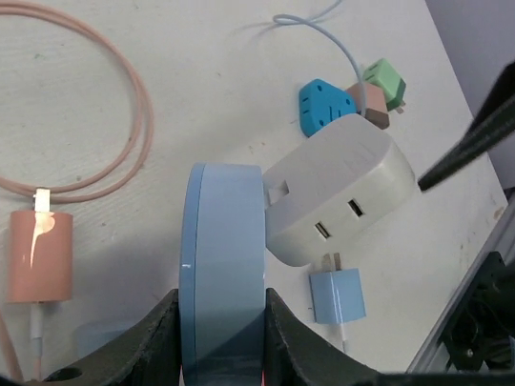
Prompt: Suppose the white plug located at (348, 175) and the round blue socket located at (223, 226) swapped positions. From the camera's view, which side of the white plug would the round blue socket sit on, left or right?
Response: Right.

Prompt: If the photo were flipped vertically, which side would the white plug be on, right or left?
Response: Right.

